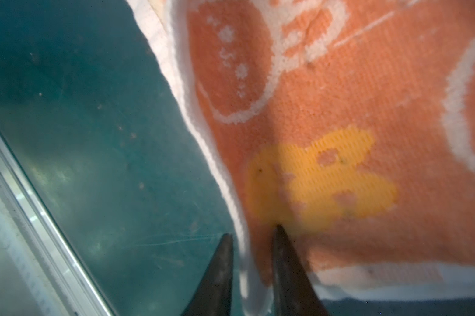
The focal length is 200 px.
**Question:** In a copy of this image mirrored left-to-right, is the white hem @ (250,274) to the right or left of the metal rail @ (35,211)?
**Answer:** Left.

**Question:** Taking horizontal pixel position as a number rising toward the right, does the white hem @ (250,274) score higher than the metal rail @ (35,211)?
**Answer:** Yes.

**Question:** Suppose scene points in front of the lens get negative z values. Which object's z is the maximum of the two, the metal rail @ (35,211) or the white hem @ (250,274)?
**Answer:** The white hem.

